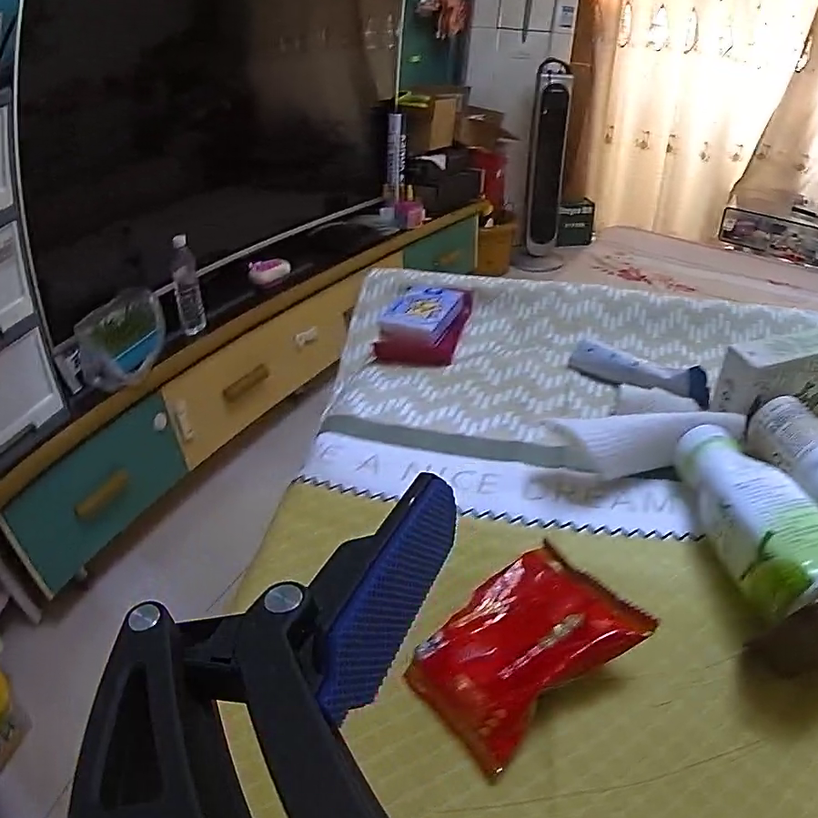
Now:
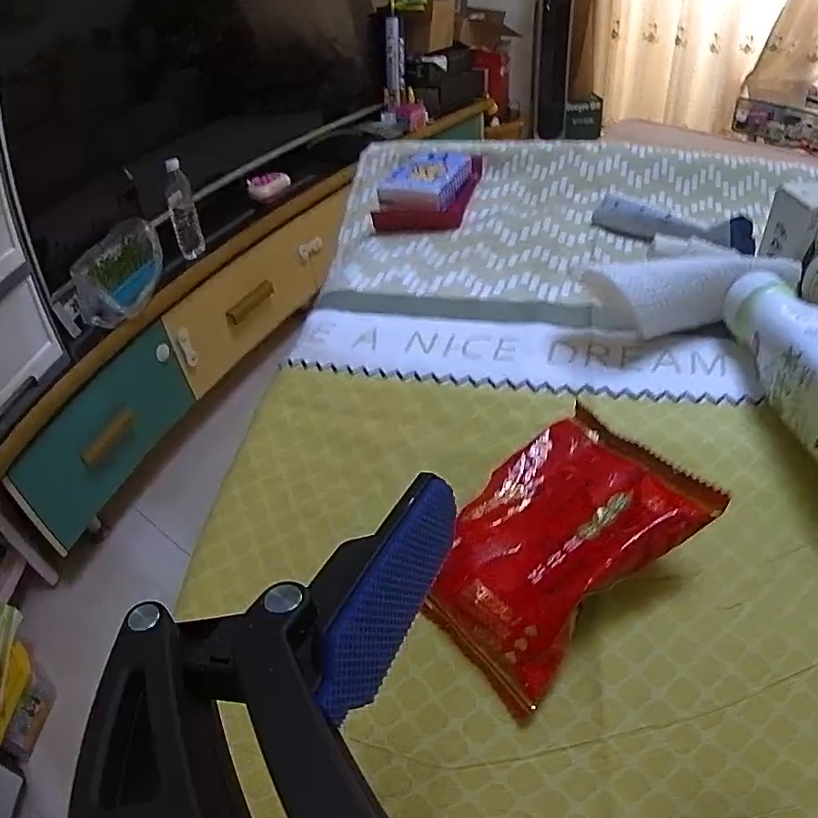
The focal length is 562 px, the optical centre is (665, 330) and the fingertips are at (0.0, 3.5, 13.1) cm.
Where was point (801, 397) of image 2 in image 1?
[729, 539]
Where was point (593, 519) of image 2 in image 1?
[552, 633]
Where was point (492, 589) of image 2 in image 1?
[471, 680]
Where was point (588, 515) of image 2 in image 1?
[548, 629]
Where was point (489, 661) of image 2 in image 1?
[468, 733]
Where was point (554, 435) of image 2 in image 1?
[525, 563]
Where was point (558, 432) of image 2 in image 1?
[528, 561]
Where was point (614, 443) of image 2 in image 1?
[572, 573]
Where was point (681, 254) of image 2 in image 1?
[640, 406]
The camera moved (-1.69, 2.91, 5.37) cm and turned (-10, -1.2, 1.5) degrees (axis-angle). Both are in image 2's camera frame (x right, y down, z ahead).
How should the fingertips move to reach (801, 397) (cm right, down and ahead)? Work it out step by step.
Same point in image 1: (729, 539)
Lens distortion: small
Corrected for the turn = (729, 539) rotated by (10, 1.2, -1.5) degrees = (742, 432)
Parallax in x = 742 - 801 = -59 px
Pixels from centre = 742 - 665 = 77 px
Depth = (focal length × move right - pixels from centre × move ahead) / parallax = (562 × (-1.69) - 77 × 5.37) / (-59) = (-949.78 - 413.49) / (-59) = -1363.27 / (-59) = 23.1 cm
Right of the camera = (x - centre x) × depth / focal length = (801 - 665) × 23.1 / 562 = 5.6 cm
Down from the camera = (y - centre y) × depth / focal length = (397 - 330) × 23.1 / 562 = 2.8 cm
Offset = (right, down, depth) - fingertips = (5.6, 2.8, 23.1) - (0.0, 3.5, 13.1) = (5.6, -0.7, 10.0) cm
Between the fingers? no
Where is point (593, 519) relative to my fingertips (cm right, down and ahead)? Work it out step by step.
Same point in image 1: (552, 633)
Lens distortion: too large to triangulate
Estimated depth ≈ 18.1 cm
Right of the camera ≈ -2.4 cm
Down from the camera ≈ 6.4 cm
Offset = (right, down, depth) - fingertips = (-2.4, 6.4, 18.1) - (0.0, 3.5, 13.1) = (-2.4, 2.9, 5.0) cm
Between the fingers? no
